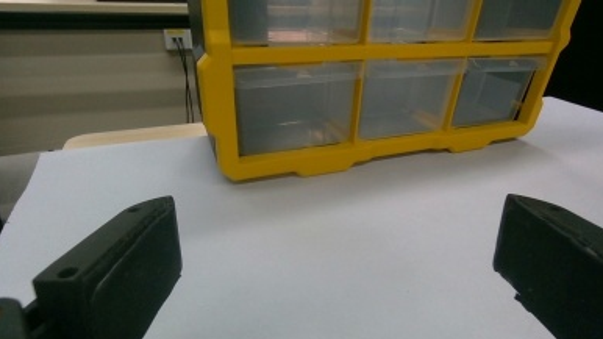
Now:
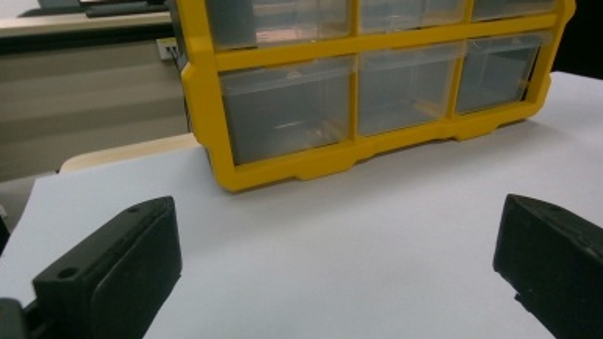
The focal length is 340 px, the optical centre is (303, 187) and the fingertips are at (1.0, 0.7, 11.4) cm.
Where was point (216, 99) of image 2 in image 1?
[228, 90]
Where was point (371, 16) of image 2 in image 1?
[379, 26]
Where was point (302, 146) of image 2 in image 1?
[303, 144]
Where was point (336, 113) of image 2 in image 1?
[339, 116]
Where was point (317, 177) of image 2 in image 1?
[316, 174]
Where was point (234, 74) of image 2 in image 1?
[247, 69]
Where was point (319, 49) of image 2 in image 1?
[329, 52]
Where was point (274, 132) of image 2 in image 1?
[278, 128]
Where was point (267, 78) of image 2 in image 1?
[278, 76]
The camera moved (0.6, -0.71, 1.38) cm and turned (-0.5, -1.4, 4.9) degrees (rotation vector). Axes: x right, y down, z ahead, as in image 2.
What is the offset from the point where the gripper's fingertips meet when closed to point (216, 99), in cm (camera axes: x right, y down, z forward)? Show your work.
Match in image 1: (228, 90)
Lens distortion: small
With the camera's turn undone = (228, 90) rotated by (0.5, 1.4, -4.9) degrees = (228, 94)
Shift in x = 228 - 216 = 12 px
Pixels from centre = 228 - 303 = -75 px
Depth = (focal length * move right - pixels from centre * move ahead) / shift = (340 * 0.6 - (-75) * 1.38) / 12 = (204 - (-103.5)) / 12 = 307.5 / 12 = 25.6 cm
Right of the camera = (x - centre x) * depth / focal length = (216 - 303) * 25.6 / 340 = -6.6 cm
Down from the camera = (y - centre y) * depth / focal length = (99 - 187) * 25.6 / 340 = -6.6 cm
Offset = (right, down, depth) - fingertips = (-6.6, -6.6, 25.6) - (1.0, 0.7, 11.4) = (-7.6, -7.3, 14.2) cm
Between the fingers? no
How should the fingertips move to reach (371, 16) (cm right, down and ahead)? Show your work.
Match in image 1: (379, 26)
Lens distortion: small
With the camera's turn undone = (379, 26) rotated by (0.5, 1.4, -4.9) degrees = (374, 15)
Shift in x = 374 - 371 = 3 px, too small to triangulate
Depth by eye: about 28.1 cm
Right of the camera: about 5.6 cm
Down from the camera: about -14.3 cm
Offset = (right, down, depth) - fingertips = (5.6, -14.3, 28.1) - (1.0, 0.7, 11.4) = (4.6, -15.0, 16.7) cm
Between the fingers? no
